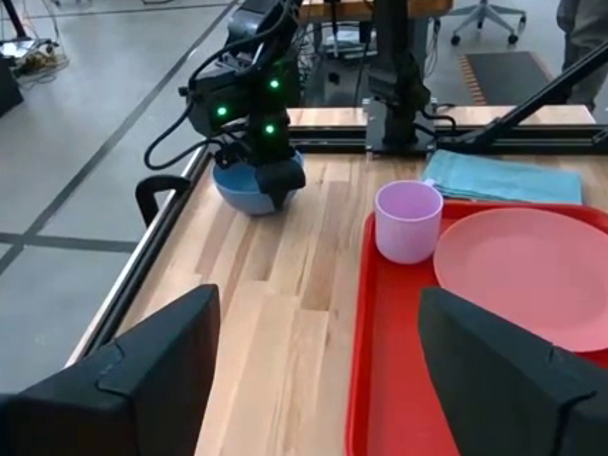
### Work out which of pixel (x=316, y=206) and pixel (x=178, y=10) is closer to the camera.
Pixel (x=316, y=206) sits closer.

### Work out which of pixel (x=50, y=351) and pixel (x=362, y=294) is closer to the camera.
Pixel (x=362, y=294) sits closer.

### Work out which of pixel (x=226, y=205) and pixel (x=604, y=297) is closer to the camera.
Pixel (x=604, y=297) sits closer.

